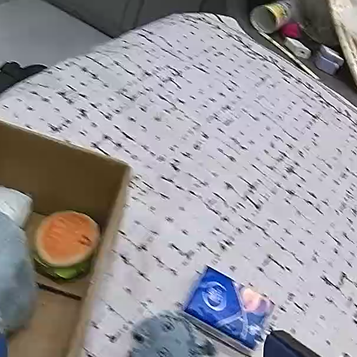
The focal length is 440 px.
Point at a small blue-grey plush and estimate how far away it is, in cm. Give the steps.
Position in the image: (168, 348)
Edge pixels: (130, 351), (216, 346)
Span in pixels = sqrt((216 - 130)^2 + (351 - 346)^2) = 86 px
Real span: about 6.9 cm
Distance from the camera = focal length * real span / span in pixels = 440 * 6.9 / 86 = 35.3 cm
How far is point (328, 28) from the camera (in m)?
0.781
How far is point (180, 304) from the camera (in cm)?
37.5
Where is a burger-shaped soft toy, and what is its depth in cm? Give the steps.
Position in the image: (66, 245)
Edge pixels: (54, 280), (73, 211)
Span in pixels = sqrt((73 - 54)^2 + (280 - 211)^2) = 72 px
Real span: about 6.0 cm
Distance from the camera = focal length * real span / span in pixels = 440 * 6.0 / 72 = 36.7 cm
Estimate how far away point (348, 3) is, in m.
0.753
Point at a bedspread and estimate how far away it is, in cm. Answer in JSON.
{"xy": [260, 169], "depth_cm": 50.5}
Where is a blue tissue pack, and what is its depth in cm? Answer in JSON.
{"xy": [227, 310], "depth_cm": 35.5}
